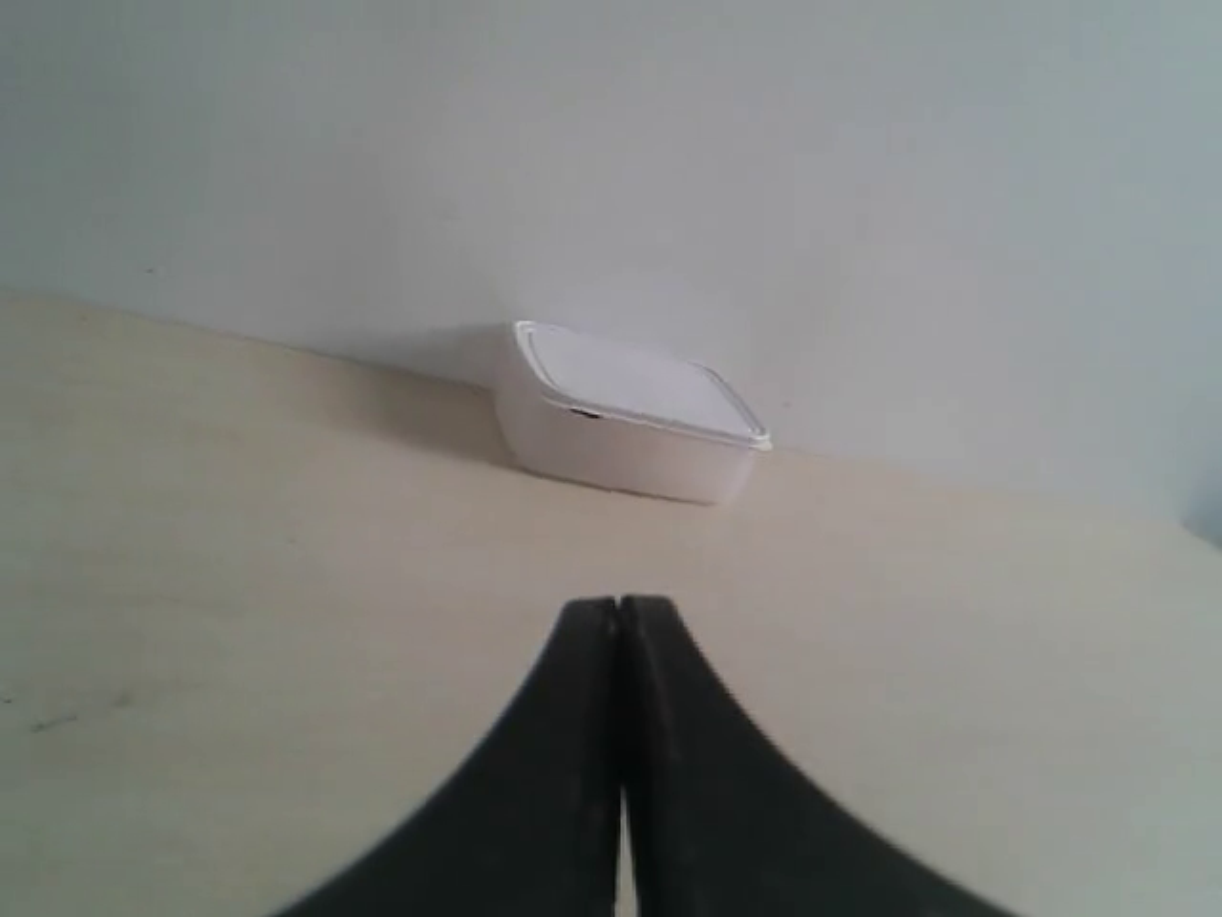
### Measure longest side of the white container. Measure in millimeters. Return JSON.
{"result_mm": 188}

